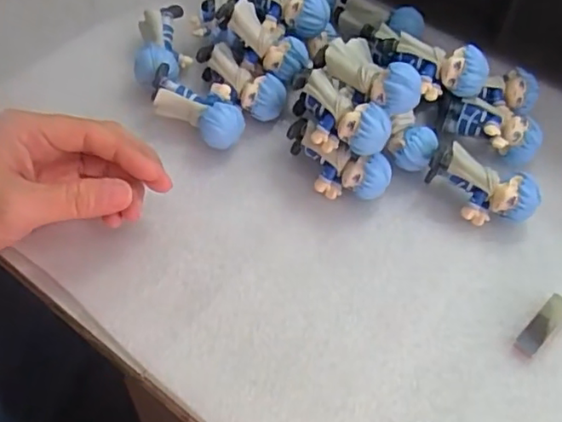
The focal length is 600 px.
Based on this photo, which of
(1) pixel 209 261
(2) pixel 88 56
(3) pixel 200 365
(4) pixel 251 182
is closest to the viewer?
(3) pixel 200 365

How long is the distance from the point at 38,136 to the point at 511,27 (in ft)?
1.030

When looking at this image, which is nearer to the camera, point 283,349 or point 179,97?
point 283,349

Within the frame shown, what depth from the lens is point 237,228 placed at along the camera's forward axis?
338mm

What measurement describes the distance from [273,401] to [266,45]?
20.9 cm

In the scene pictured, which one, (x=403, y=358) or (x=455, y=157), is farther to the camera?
(x=455, y=157)

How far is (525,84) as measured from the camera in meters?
0.369

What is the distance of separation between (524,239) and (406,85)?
0.111m

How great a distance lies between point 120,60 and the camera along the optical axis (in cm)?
41.4

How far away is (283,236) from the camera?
1.107ft

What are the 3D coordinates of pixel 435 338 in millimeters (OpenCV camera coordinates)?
(79, 64, 303)

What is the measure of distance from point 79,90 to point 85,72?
15 mm

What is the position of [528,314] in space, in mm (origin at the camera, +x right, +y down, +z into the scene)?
(128, 53, 305)

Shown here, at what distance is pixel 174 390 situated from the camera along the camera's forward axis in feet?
0.939

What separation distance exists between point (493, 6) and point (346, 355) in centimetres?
26.4

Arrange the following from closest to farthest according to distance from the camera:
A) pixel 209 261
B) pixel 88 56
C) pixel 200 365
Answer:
pixel 200 365 → pixel 209 261 → pixel 88 56

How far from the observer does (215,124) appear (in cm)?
34.7

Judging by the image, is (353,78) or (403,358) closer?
(403,358)

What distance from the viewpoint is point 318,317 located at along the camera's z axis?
0.309m

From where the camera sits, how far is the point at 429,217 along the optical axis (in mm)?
344

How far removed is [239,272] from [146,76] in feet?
0.480

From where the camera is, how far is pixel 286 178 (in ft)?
1.176

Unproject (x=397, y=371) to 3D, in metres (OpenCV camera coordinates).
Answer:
(0.057, 0.078, 0.293)
